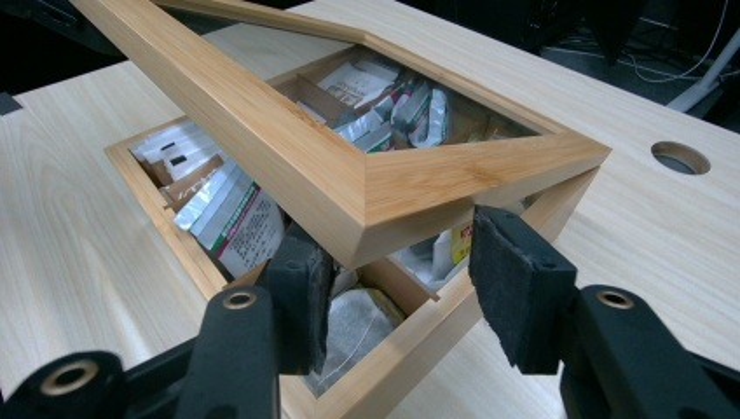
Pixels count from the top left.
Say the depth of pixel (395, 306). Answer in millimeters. 208
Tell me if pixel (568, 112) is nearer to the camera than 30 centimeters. No.
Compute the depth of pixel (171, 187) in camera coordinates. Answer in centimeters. 26
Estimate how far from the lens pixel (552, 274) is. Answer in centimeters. 7
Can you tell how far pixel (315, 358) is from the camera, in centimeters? 7
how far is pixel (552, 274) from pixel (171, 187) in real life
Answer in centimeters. 25
